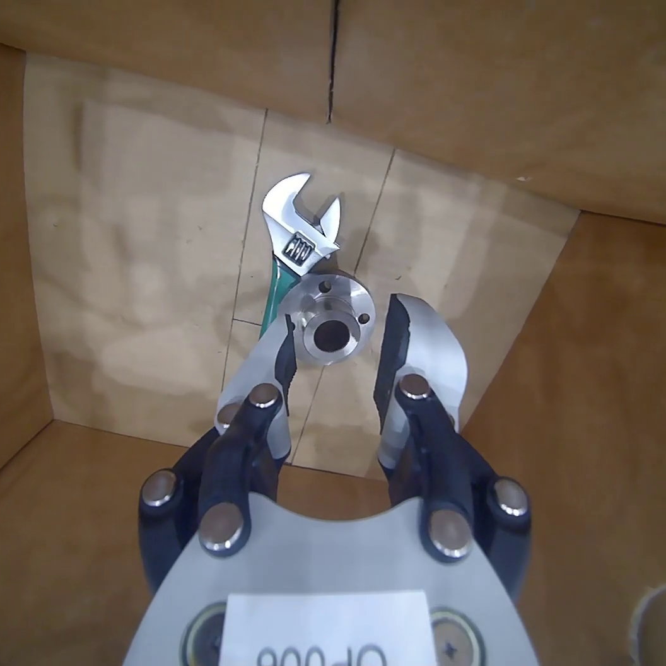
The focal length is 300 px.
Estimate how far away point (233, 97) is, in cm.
13.0
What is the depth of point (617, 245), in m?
0.133
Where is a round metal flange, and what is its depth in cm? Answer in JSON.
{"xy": [332, 313], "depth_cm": 15.3}
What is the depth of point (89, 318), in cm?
17.4
